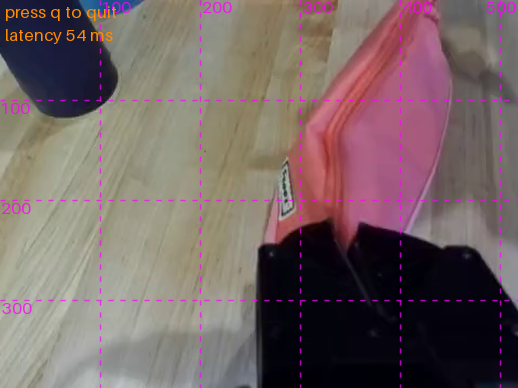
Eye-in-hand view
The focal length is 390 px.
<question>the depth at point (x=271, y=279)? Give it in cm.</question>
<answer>The camera is 12.2 cm from point (x=271, y=279).</answer>
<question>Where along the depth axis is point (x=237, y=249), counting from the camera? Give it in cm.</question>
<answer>27.1 cm.</answer>
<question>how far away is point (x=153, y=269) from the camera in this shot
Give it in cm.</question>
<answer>Maybe 26.4 cm.</answer>
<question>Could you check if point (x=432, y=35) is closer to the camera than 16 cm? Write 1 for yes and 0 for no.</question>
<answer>0</answer>
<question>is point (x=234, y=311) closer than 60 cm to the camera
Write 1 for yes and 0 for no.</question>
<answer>1</answer>
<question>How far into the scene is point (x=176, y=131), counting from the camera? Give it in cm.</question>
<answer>It's about 31.5 cm away.</answer>
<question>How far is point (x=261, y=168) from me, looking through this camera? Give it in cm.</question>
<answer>Maybe 30.0 cm.</answer>
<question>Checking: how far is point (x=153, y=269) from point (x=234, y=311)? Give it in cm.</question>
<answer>About 6.2 cm.</answer>
